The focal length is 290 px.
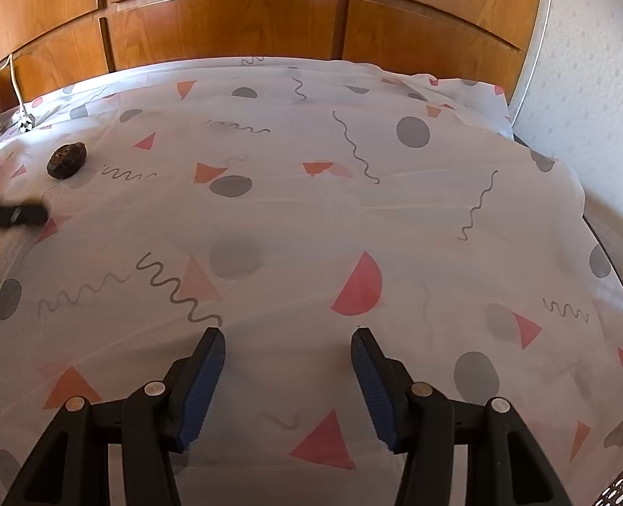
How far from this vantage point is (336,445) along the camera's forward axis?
0.096 metres

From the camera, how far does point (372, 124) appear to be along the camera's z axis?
234mm

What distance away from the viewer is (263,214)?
0.177 metres

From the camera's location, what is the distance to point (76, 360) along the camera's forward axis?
97 mm

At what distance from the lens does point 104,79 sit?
0.318 m

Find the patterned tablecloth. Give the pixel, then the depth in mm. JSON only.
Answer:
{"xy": [294, 222], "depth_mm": 174}

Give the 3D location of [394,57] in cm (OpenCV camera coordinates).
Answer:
(14.7, -32.9, 38.2)

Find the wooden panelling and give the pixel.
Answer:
(223,13)

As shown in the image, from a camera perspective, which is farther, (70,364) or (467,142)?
(467,142)

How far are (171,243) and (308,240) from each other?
82mm

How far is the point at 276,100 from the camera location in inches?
11.28

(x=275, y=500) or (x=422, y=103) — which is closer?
(x=275, y=500)

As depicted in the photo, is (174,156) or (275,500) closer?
(275,500)

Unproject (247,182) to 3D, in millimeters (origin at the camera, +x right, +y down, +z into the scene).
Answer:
(-46, -51, 197)

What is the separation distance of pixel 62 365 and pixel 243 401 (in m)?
0.096

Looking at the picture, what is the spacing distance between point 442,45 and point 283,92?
1.068ft

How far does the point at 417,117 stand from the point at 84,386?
0.306 meters

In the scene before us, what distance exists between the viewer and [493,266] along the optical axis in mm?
171

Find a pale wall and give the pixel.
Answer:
[593,88]

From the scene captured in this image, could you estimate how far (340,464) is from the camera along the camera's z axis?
9.0 cm
